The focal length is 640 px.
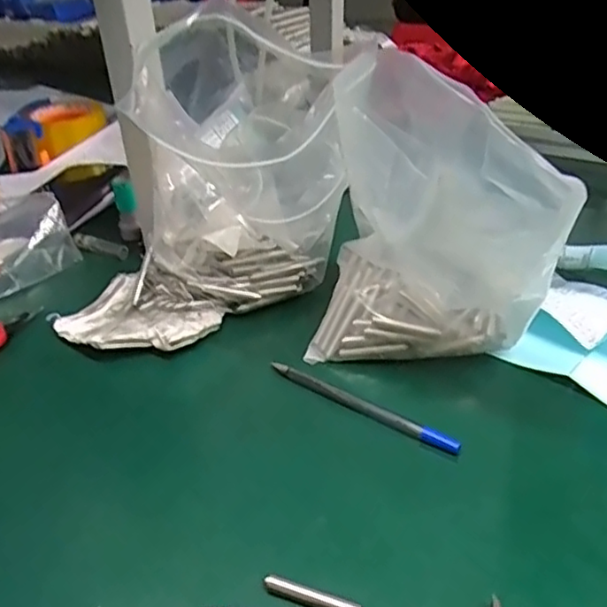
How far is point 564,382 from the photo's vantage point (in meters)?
0.445

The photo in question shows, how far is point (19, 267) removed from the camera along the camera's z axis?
57.2 centimetres

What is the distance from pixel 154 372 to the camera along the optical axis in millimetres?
484

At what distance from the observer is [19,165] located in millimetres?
802

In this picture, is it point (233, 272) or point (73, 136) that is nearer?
point (233, 272)

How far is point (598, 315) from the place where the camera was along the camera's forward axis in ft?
1.545

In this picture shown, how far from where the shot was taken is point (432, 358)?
46.9 centimetres

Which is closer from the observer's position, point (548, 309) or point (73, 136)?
point (548, 309)

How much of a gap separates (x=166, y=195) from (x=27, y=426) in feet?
0.655

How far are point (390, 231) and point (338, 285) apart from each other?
0.109 m

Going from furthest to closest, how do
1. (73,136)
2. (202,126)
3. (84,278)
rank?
1. (73,136)
2. (84,278)
3. (202,126)

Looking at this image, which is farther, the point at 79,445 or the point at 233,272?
the point at 233,272

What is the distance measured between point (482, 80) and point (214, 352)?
0.656 m

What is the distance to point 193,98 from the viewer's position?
1.466ft

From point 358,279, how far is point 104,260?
26.5 cm

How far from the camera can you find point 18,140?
2.591 ft

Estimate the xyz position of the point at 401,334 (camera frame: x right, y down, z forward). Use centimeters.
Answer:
(6.9, 2.2, 45.2)

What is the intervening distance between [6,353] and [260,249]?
21.1 cm

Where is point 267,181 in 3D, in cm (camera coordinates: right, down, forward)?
(-2.6, -8.8, 46.3)

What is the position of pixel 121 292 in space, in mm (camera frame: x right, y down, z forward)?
(-153, -9, 540)

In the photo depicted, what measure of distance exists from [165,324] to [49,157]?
46.6cm

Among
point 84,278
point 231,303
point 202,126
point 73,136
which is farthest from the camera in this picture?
point 73,136

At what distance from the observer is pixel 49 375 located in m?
0.484
